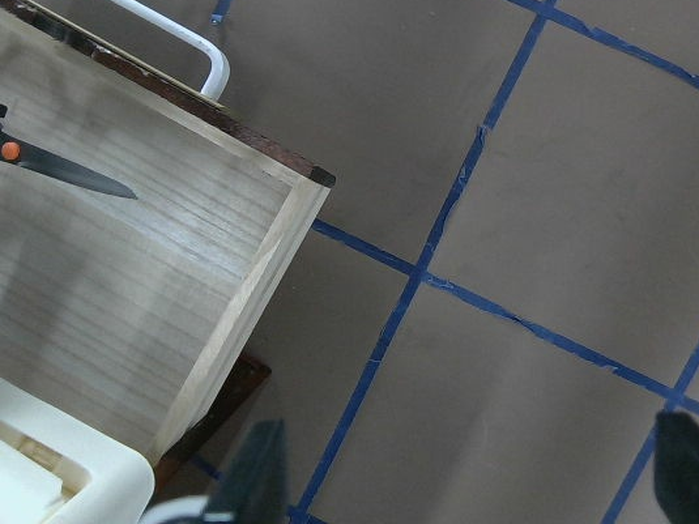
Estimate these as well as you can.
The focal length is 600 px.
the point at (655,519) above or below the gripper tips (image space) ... below
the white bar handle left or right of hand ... left
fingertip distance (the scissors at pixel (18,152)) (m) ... 0.313
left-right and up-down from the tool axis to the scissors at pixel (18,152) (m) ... left 0.239 and up 0.074
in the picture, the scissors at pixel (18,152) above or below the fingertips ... above
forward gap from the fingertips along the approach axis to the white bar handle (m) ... 0.218
